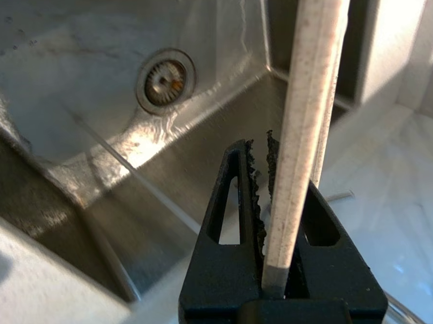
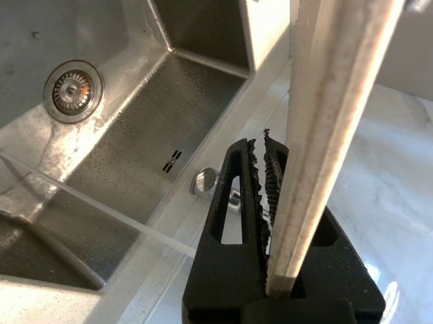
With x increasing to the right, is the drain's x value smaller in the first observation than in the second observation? no
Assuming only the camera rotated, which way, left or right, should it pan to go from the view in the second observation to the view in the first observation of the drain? left
